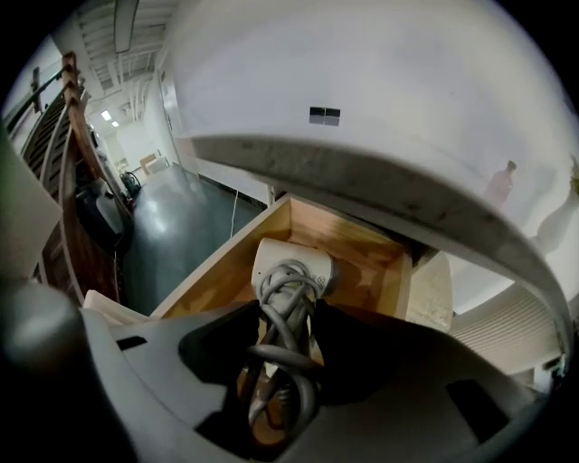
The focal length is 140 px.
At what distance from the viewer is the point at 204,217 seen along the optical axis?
45.79 inches

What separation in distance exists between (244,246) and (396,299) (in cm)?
19.8

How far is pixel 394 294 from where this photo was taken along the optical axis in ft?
0.424

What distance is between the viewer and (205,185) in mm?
1604

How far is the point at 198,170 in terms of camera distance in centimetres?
170.1

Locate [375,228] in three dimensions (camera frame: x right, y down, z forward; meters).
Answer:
(0.126, -0.009, 0.178)

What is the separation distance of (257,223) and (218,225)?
104.5 cm

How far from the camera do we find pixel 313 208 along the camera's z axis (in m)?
0.219

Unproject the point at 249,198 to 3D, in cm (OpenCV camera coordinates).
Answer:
(-36.6, -33.7, 122.8)

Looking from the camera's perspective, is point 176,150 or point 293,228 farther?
point 176,150

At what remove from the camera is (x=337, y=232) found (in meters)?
0.220

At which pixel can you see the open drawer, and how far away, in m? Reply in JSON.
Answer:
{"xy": [361, 243], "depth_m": 0.200}

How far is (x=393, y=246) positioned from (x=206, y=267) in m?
0.243

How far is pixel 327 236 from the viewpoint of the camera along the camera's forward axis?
24.0 cm

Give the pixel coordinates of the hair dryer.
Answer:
[291, 272]

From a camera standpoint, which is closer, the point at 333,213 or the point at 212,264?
the point at 212,264

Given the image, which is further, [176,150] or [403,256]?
[176,150]

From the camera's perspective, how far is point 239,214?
1158 mm

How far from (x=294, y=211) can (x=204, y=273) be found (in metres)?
0.173
